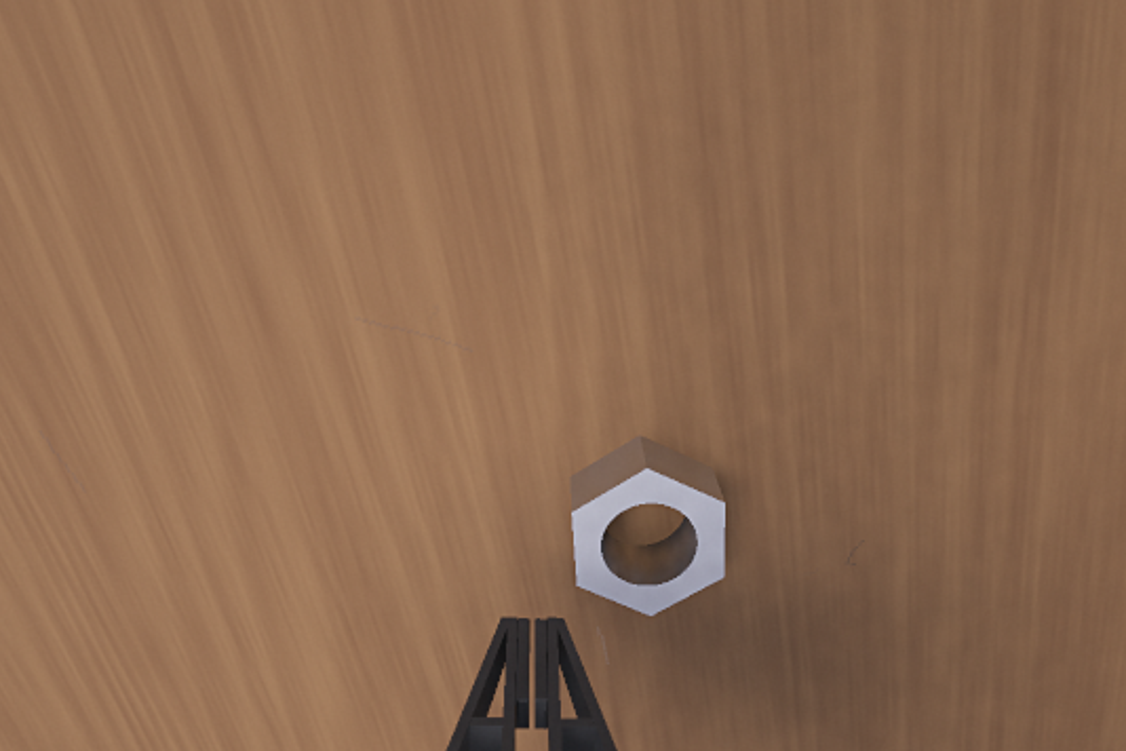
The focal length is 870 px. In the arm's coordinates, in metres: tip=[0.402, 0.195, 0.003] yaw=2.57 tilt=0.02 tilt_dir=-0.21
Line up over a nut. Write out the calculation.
Nut: at (656, 562)
Spot straight below the gripper: (535, 522)
Gap right in the image ≈ 0.028 m
Gap up in the image ≈ -0.005 m
Image right, in the arm's axes = (cos(yaw), sin(yaw)) = (cos(2.57), sin(2.57)) = (-0.841, 0.541)
Image up, in the arm's axes = (-sin(yaw), cos(yaw)) = (-0.541, -0.841)
Move = gap right · image right + gap up · image up = 0.028 · (-0.841, 0.541) + (-0.005) · (-0.541, -0.841) = (-0.021, 0.019) m
Goal = tip + move = (0.402, 0.195) + (-0.021, 0.019) = (0.381, 0.214) m
Distance to move = √((-0.021)² + 0.019²) = 0.028 m
Lined up before moving (within 0.02 m)? 0.028 ≥ 0.02, so no
